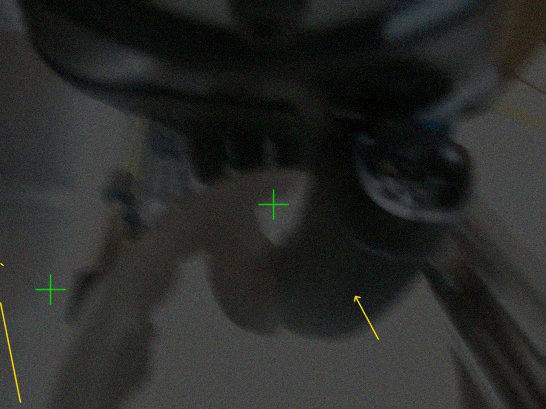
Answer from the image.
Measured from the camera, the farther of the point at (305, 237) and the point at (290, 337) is the point at (290, 337).
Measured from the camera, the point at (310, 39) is 4 cm away.
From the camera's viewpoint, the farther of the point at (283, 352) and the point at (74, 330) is the point at (283, 352).
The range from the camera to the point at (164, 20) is 4 cm.
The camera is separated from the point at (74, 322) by 8 cm.
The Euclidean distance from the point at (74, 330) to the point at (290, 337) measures 7 cm.
